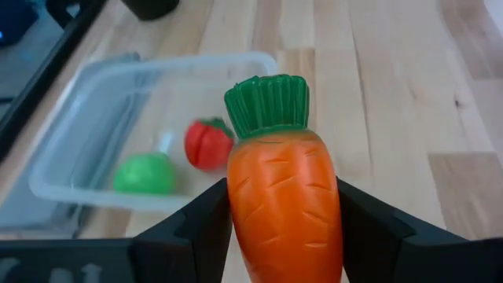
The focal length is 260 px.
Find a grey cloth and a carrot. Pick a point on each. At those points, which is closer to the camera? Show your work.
Grey cloth: pixel (35, 217), depth ≈ 24.0 cm
Carrot: pixel (281, 184), depth ≈ 7.7 cm
Depths: 7.7 < 24.0
Closer to the camera: carrot
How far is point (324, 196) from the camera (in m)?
0.078
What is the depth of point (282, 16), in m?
0.348
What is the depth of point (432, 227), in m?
0.063
